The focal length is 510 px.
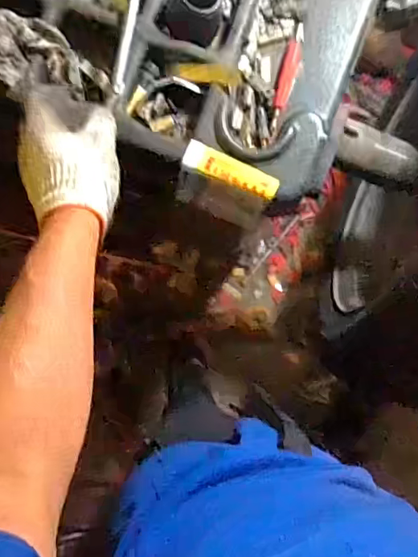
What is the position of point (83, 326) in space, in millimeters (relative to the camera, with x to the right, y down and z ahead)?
(-99, 39, 405)

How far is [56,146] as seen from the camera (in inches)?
17.21

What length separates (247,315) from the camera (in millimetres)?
1242

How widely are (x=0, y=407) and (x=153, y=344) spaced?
3.272 feet

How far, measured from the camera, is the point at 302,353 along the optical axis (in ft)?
4.47

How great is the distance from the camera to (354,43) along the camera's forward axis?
0.58m

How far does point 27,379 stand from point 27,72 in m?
0.36

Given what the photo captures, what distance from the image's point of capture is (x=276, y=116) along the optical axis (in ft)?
1.86

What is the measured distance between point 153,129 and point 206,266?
31.05 inches

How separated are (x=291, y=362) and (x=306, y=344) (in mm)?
67

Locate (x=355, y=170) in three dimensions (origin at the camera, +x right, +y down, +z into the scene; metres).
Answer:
(0.203, -0.146, 0.703)

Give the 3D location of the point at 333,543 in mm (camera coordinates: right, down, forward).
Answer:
(104, 222, 401)

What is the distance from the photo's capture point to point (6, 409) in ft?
1.11

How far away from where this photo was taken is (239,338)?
1.36 meters

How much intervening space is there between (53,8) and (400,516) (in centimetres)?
61.2

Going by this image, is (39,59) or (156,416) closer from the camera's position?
(39,59)

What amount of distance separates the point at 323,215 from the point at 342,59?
2.610 feet

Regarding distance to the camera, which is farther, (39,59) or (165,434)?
(165,434)

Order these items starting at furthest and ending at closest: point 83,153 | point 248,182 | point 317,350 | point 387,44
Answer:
point 317,350 > point 387,44 > point 248,182 > point 83,153

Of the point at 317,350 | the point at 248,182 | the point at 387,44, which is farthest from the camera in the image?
the point at 317,350

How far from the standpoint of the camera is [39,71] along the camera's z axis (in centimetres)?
57.5

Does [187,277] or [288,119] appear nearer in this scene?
[288,119]

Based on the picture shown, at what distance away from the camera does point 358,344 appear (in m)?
1.36
